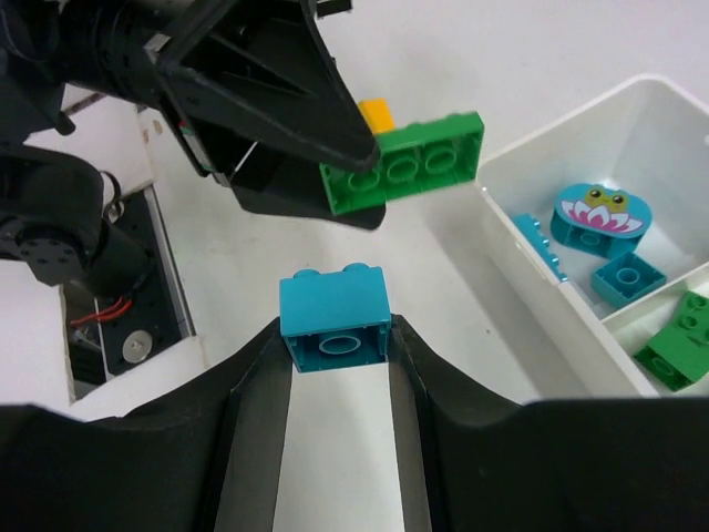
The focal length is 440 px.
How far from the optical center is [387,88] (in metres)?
0.462

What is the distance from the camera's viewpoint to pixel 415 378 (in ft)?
0.297

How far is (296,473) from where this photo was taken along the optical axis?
1.038 ft

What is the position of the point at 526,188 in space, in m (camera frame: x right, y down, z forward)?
(0.124, -0.058, 0.317)

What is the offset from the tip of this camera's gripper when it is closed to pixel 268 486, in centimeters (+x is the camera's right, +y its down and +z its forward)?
(-1.6, 3.2, -4.6)

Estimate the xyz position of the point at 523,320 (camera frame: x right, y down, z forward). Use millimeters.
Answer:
(123, 38, 322)

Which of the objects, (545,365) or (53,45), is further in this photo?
(545,365)

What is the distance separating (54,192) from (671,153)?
1.423 ft

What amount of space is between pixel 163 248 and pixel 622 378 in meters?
0.402

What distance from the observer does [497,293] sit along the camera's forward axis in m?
0.336

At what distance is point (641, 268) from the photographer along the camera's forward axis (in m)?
0.293

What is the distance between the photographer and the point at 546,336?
1.027 ft

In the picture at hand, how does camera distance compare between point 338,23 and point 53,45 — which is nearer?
point 53,45

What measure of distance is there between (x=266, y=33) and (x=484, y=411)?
0.179 m

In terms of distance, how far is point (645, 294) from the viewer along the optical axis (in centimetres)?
28.1

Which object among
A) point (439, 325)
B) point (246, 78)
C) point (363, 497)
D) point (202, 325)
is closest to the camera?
point (246, 78)

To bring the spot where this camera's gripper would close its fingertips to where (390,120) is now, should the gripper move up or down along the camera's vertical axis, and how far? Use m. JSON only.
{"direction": "up", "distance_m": 0.078}

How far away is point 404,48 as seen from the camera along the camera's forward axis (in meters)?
0.483

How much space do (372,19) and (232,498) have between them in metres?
0.560

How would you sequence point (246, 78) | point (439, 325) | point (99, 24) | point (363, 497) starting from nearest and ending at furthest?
1. point (246, 78)
2. point (99, 24)
3. point (363, 497)
4. point (439, 325)

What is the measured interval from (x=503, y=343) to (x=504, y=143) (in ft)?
0.608

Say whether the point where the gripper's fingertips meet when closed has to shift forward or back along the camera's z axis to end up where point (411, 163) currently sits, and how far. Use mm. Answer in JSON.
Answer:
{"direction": "forward", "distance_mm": 33}

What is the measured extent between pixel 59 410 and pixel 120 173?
0.266 meters

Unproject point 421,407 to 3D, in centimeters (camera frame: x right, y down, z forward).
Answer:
(1.1, 2.4, 7.6)

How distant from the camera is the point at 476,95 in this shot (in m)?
0.428

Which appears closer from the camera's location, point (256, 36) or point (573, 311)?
point (256, 36)

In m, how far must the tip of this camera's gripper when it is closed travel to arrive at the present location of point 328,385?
0.203
